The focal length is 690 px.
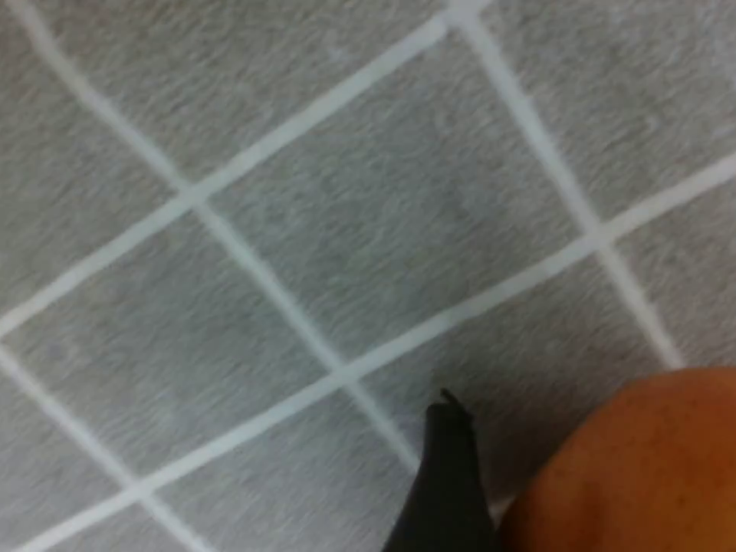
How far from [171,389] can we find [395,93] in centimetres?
6.3

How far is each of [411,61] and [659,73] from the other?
34 mm

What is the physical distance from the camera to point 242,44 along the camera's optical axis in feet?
0.316

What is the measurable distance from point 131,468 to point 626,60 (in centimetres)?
10.6

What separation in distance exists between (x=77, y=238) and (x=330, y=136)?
0.142ft

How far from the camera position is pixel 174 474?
0.126 metres

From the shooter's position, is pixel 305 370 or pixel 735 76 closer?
pixel 735 76

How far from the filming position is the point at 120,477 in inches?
5.02

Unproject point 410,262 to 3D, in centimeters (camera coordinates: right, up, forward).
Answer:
(0.7, 0.2, 10.7)

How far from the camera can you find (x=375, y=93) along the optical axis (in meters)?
0.098

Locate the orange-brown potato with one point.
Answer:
[681, 468]

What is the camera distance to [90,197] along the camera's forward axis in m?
0.107

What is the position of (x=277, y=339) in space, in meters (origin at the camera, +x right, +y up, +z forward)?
(-0.015, -0.010, 0.114)

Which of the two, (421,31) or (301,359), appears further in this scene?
(301,359)

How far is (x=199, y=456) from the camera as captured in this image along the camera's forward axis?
0.408ft

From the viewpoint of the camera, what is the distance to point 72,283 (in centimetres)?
11.3

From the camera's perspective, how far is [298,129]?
0.330 feet

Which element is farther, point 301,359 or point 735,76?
point 301,359
